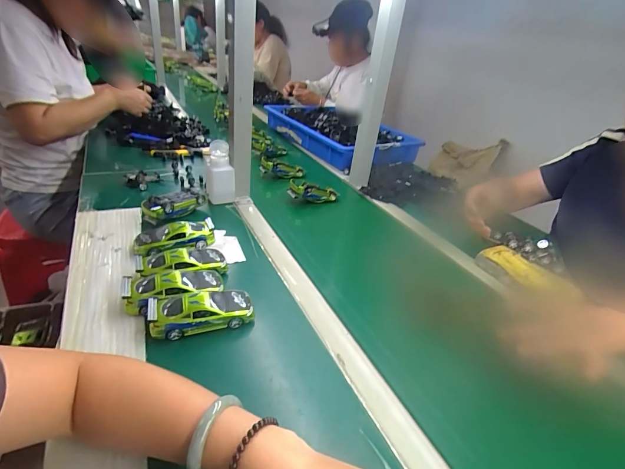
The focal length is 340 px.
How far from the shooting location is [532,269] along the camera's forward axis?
644 mm

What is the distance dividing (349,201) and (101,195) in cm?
56.6

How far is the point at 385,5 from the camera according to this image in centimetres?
77.9

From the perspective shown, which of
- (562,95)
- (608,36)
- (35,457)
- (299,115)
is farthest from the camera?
(562,95)

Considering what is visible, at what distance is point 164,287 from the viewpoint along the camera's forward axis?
0.454 metres

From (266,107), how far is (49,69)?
70.1 cm

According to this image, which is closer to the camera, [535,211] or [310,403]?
[310,403]

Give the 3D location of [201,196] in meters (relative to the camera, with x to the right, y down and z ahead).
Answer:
(-0.232, -0.080, 0.705)

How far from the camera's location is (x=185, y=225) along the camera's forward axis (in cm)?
58.3

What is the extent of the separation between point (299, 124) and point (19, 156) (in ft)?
2.700

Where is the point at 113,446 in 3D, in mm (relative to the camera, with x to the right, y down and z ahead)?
(-173, 185, 294)

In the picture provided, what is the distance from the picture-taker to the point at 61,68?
937 mm

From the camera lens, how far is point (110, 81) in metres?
1.280

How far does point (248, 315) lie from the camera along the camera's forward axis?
45.6 cm

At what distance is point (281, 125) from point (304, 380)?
1.056 m

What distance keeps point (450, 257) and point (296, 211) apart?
357 mm

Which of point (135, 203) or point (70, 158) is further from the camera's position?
point (70, 158)

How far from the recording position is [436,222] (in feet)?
2.623

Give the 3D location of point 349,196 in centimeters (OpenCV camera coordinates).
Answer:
(9.6, -10.0, 88.0)

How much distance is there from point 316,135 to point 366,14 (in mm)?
692

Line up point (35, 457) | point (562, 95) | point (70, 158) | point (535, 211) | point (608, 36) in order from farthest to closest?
point (562, 95) → point (608, 36) → point (70, 158) → point (535, 211) → point (35, 457)

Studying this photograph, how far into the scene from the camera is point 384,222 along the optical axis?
78.3 centimetres

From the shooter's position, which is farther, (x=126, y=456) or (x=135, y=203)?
(x=135, y=203)
